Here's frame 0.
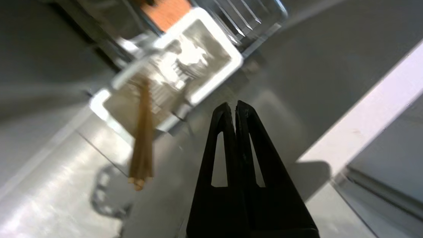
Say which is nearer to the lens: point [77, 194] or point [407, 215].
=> point [407, 215]
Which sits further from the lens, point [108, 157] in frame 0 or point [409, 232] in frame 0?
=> point [108, 157] in frame 0
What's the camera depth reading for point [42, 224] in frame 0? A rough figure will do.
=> 88 centimeters
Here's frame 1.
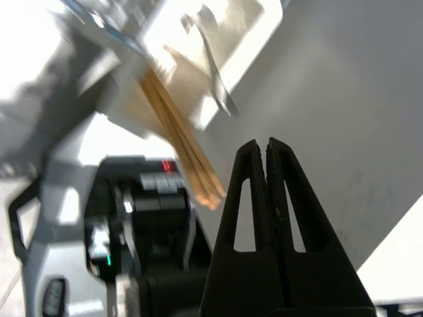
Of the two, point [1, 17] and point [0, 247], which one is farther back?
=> point [0, 247]
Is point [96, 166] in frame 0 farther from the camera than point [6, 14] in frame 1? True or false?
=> true
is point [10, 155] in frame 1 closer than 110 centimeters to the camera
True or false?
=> true
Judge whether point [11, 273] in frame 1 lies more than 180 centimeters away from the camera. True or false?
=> false
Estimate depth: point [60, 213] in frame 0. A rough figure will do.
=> 88 centimeters
